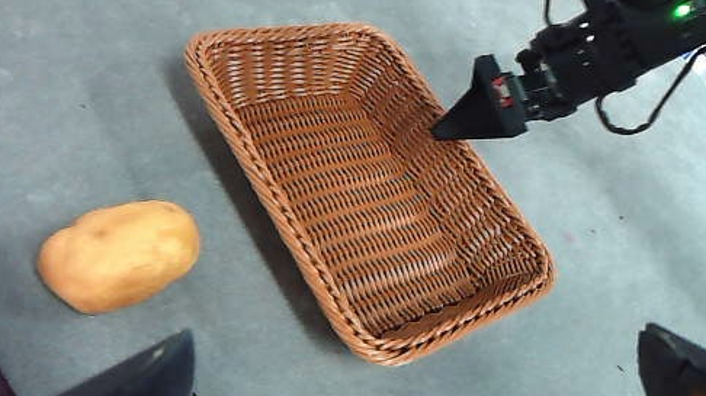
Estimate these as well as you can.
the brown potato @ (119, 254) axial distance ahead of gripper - 23.8 centimetres
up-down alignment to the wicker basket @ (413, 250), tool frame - Down: 14.4 centimetres
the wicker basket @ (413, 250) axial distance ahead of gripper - 38.2 centimetres
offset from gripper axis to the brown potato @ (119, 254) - Left: 17.4 centimetres, down: 8.4 centimetres
